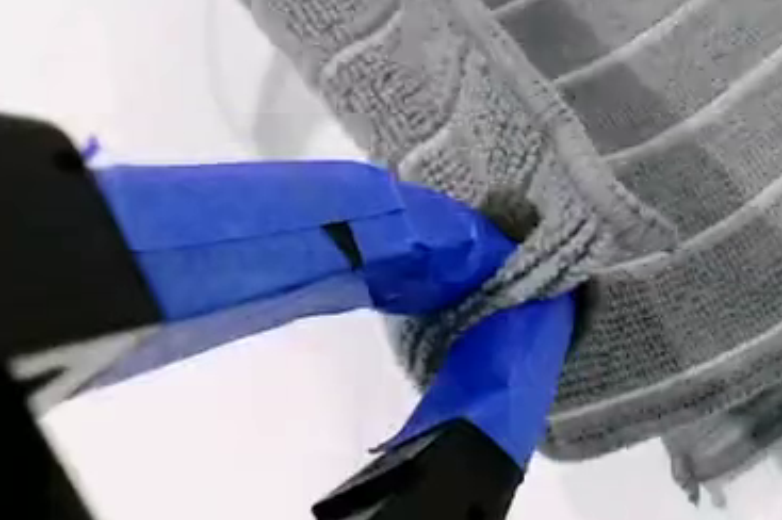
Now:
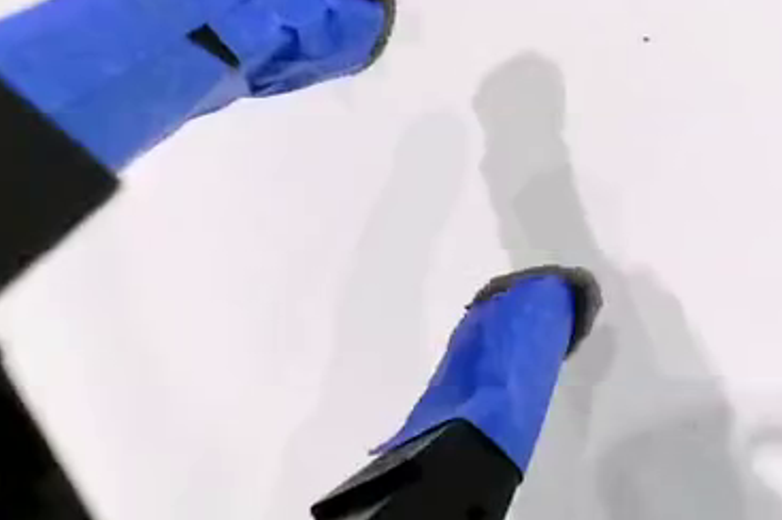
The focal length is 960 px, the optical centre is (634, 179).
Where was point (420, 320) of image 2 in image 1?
out of view
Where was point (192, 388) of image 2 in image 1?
out of view
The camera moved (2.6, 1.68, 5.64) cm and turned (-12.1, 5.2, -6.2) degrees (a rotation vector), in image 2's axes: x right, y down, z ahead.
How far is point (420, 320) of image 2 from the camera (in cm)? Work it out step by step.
In image 1: out of view, so can't triangulate
Estimated depth ~ 19.4 cm
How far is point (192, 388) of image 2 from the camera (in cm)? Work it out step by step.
In image 1: out of view, so can't triangulate
Estimated depth ~ 23.5 cm
